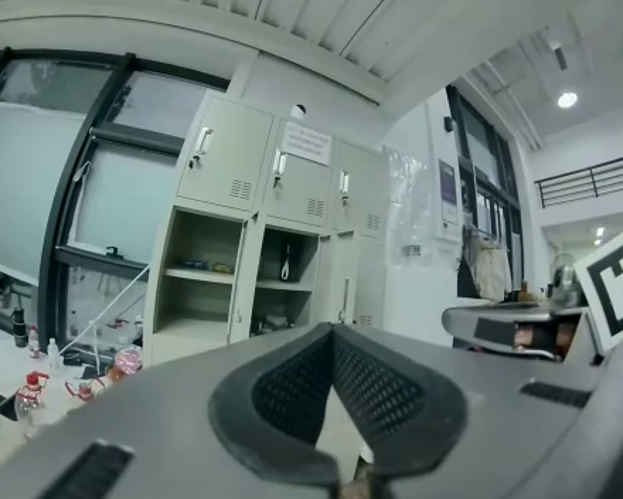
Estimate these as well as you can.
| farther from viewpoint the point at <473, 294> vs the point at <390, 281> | The point at <473, 294>. |
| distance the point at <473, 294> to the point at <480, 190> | 2.137m. |
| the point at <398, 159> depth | 1.078m. |
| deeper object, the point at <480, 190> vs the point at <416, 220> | The point at <480, 190>. |
